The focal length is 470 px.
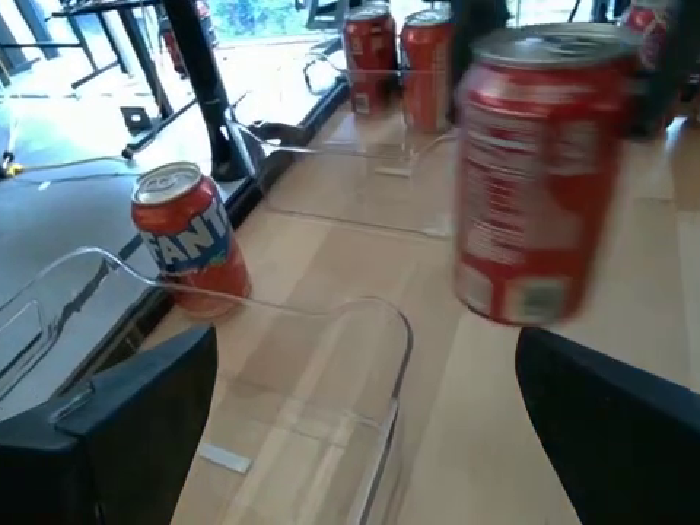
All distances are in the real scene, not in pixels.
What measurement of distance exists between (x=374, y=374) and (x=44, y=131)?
11.698ft

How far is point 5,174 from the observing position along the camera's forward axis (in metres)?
2.630

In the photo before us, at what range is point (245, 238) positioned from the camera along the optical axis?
0.460 meters

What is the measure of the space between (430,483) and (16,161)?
11.030ft

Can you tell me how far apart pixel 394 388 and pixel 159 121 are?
9.623 ft

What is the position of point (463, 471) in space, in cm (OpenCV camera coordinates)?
(6.3, 11.8, 27.1)

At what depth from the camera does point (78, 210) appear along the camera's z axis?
2.216 meters

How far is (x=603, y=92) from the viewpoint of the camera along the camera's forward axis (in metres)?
0.153

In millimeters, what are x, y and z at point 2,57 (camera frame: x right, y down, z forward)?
(-2796, -1650, 3546)

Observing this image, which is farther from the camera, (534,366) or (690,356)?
(690,356)

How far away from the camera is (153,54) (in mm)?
2951

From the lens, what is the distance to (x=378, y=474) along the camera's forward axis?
27.5 cm

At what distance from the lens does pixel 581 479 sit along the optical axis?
8.6cm

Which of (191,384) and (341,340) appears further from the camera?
(341,340)

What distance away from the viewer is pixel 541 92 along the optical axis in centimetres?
15.6

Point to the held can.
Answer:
[538,174]

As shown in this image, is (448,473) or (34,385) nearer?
(448,473)

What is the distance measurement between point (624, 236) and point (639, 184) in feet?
0.247
